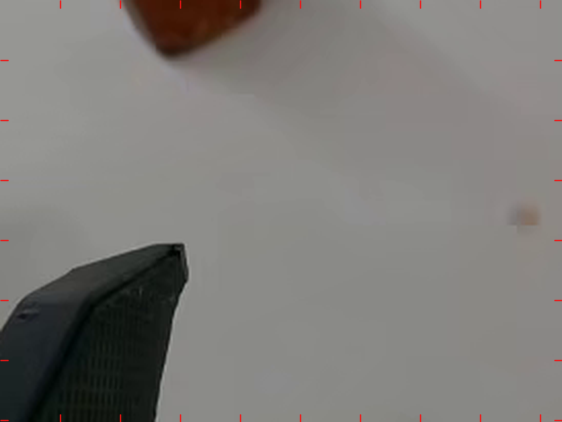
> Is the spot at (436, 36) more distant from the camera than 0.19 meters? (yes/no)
Yes.
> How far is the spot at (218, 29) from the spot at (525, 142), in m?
0.141 meters.
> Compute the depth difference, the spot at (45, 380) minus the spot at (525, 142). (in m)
-0.213 meters.
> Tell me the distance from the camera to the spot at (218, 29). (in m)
0.345 meters.
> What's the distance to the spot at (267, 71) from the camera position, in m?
0.337 meters.
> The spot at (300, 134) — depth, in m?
0.311 meters.
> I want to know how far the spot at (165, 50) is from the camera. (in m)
0.345 meters.
